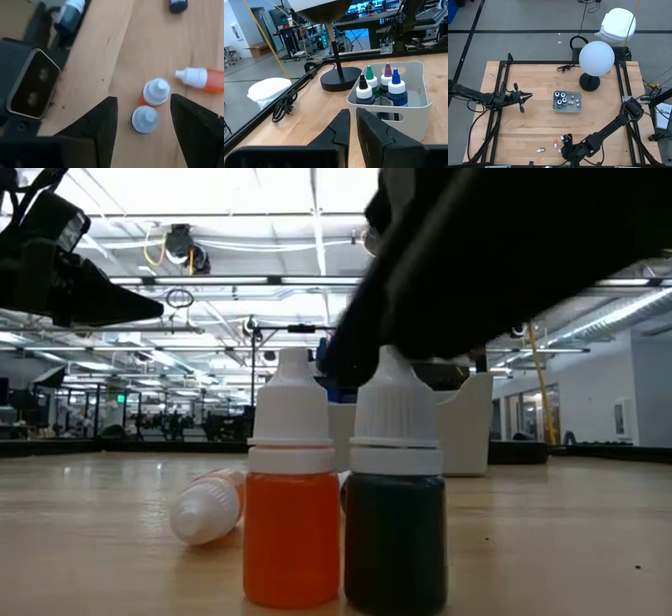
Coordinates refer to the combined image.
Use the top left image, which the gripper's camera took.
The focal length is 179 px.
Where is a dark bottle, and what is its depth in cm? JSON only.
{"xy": [70, 11], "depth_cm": 16.6}
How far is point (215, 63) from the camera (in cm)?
17.1
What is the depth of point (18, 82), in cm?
10.2
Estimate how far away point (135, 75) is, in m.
0.162
